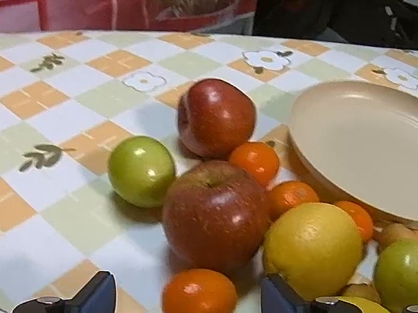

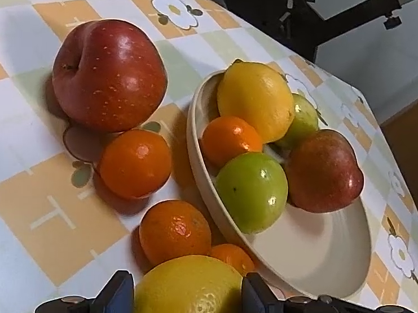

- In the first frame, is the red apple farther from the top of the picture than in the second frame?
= yes
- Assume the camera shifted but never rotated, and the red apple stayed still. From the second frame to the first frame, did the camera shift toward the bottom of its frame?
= no
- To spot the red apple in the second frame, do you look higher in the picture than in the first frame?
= yes
